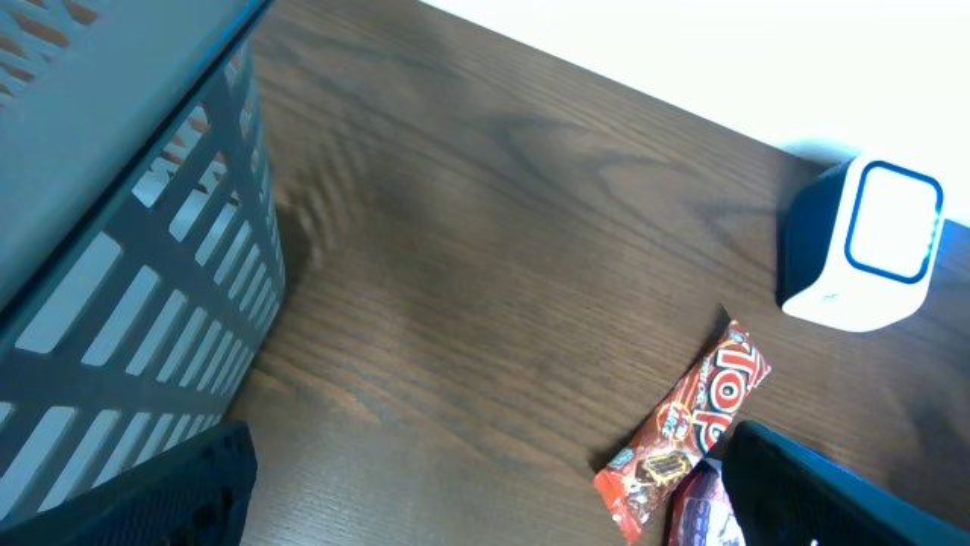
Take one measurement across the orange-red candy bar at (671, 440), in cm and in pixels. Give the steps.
Physical size: about 16.3 cm
Endpoints: (612, 513), (751, 343)
Apparent size = sqrt((751 - 612)^2 + (513 - 343)^2) = 220 px
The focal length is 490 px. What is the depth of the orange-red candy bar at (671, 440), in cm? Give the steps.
Depth = focal length * physical size / apparent size = 490 * 16.3 / 220 = 36.3 cm
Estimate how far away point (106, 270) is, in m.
0.123
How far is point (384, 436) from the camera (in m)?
0.321
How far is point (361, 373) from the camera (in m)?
0.330
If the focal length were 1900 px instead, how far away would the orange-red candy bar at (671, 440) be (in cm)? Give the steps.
Depth = focal length * physical size / apparent size = 1900 * 16.3 / 220 = 140.8 cm
